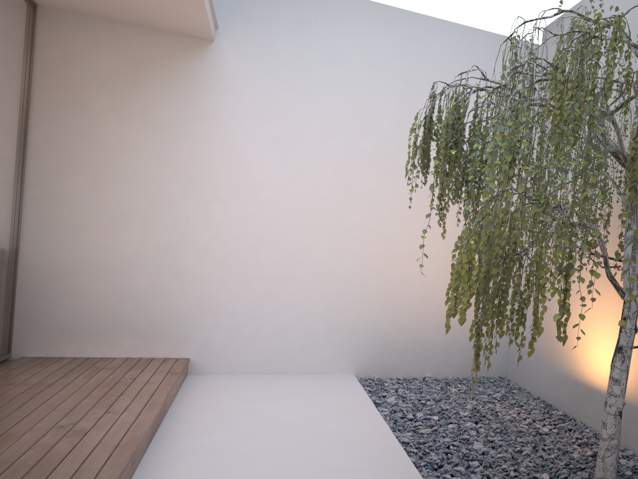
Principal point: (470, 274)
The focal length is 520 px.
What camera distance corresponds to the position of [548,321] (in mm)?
4482

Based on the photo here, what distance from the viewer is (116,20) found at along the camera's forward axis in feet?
12.4

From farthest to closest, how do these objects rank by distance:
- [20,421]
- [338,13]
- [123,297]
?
[338,13] > [123,297] > [20,421]

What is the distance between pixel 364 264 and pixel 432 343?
0.99 metres

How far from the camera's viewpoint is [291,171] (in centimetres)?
430

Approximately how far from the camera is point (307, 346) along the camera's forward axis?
175 inches

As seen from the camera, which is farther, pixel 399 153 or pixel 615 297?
pixel 399 153

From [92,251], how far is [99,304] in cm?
40

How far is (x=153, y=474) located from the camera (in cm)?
243

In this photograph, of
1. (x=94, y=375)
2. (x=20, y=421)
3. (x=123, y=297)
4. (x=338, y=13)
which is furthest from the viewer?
(x=338, y=13)

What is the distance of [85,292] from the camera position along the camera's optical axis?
3851 mm

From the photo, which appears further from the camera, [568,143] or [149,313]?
[149,313]

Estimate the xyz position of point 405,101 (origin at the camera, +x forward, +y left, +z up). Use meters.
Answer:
(4.60, 0.57, 1.52)

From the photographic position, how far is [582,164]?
6.46 feet

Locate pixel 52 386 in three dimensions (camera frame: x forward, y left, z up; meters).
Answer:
(3.14, 2.47, -0.67)

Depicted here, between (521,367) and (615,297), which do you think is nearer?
(615,297)

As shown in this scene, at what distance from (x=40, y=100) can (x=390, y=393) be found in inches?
130

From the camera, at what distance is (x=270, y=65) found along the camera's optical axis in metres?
4.19

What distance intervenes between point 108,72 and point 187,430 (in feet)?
8.86

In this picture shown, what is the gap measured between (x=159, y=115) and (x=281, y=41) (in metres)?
1.09

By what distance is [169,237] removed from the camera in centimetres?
402

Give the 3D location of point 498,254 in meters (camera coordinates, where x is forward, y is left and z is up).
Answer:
(1.90, -0.11, 0.07)

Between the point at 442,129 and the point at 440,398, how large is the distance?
237cm
